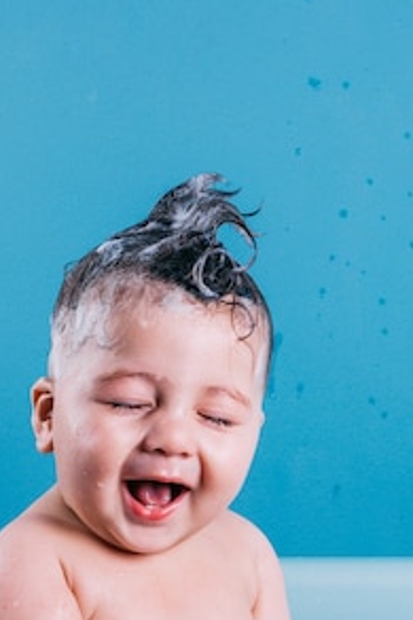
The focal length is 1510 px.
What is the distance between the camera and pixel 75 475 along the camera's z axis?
1043mm

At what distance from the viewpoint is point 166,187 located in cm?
147

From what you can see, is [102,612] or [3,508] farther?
[3,508]

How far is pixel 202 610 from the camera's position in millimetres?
1118

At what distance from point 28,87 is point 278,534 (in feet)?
1.63

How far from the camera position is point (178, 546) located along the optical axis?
3.71ft

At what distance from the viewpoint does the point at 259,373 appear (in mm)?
1088

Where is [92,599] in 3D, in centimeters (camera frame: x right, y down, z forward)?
(-8, 21, 105)

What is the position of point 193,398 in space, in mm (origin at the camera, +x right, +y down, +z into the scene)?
(-9, 61, 1035)

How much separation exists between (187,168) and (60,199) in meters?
0.13

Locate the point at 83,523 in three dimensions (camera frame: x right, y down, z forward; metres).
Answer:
(-0.09, 0.15, 1.08)

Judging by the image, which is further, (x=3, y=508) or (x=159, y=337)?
(x=3, y=508)

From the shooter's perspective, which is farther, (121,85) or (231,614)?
(121,85)

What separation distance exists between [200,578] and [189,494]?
10 cm

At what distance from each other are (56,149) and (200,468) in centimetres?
52

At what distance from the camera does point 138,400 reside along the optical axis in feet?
3.36

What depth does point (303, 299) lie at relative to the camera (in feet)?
4.80

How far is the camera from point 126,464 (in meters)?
1.03

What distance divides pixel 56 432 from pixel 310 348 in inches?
17.6

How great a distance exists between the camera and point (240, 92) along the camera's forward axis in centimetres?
147

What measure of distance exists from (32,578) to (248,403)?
0.65ft
